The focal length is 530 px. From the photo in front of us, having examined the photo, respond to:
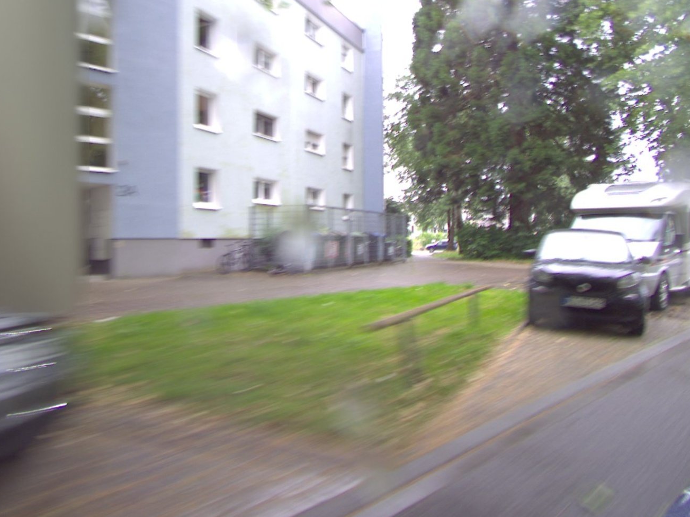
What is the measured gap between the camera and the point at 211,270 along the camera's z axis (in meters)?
17.5

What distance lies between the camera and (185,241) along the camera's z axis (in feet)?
57.3

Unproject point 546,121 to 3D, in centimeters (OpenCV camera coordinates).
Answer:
(913, -607, 2517)

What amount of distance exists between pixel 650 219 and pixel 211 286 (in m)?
10.3

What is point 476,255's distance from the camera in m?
28.8

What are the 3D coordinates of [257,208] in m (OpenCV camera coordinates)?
(-3.64, -1.97, 21.40)

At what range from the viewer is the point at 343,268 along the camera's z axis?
20.1 metres

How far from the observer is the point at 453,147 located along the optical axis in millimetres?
27700

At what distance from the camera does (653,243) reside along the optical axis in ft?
36.8

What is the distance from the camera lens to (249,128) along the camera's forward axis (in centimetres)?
2082

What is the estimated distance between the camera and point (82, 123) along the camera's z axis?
17.4m

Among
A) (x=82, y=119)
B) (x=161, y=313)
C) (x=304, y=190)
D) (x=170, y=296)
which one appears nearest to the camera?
(x=161, y=313)

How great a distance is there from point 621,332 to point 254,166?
51.3 feet

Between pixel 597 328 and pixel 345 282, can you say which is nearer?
pixel 597 328

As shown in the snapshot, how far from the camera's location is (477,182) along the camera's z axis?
89.3 feet

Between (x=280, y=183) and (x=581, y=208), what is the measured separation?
13.4 meters

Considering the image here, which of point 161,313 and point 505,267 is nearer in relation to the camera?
point 161,313

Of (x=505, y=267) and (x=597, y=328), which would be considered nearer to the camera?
(x=597, y=328)

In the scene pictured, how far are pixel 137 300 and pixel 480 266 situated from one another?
1521cm

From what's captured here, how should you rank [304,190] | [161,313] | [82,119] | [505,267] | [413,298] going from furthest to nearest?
1. [304,190]
2. [505,267]
3. [82,119]
4. [413,298]
5. [161,313]

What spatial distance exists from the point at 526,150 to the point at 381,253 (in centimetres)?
849

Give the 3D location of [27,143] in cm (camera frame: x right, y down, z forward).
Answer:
(-856, -297, 1314)

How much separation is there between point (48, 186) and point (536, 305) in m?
11.6
